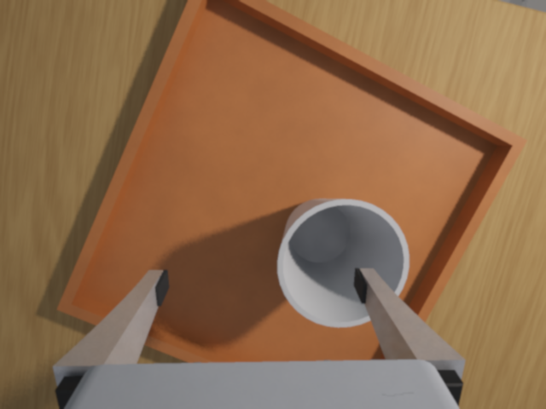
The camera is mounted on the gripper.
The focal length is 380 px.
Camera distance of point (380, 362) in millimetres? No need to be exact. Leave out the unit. 96
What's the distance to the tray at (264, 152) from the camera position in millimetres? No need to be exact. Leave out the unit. 271
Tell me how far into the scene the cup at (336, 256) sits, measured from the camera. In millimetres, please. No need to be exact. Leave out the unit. 282
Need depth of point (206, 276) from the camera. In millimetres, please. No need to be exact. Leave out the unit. 283
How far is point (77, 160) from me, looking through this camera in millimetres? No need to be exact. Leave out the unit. 268
